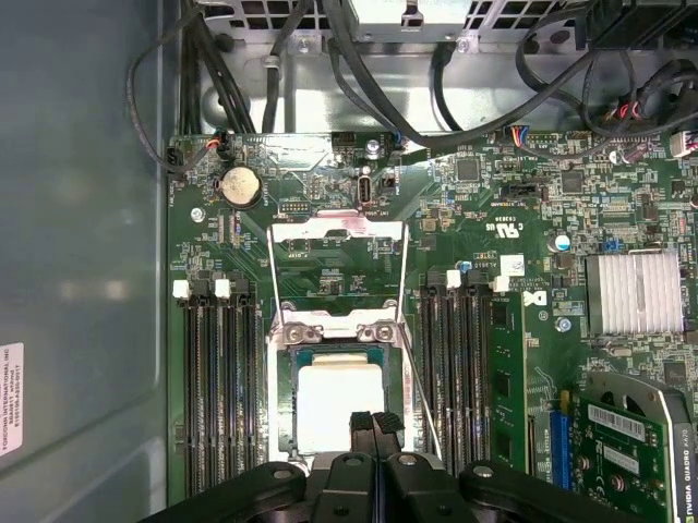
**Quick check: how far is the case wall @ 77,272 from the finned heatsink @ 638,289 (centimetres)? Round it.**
Approximately 26 centimetres.

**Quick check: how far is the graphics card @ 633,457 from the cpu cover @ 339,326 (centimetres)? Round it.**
Approximately 14 centimetres.

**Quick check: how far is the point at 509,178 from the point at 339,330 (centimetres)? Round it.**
Approximately 12 centimetres.

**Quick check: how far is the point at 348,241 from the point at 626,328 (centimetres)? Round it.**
Approximately 15 centimetres.

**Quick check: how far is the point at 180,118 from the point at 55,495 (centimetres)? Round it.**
Approximately 19 centimetres.

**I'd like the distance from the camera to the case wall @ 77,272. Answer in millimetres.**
Approximately 154 millimetres.

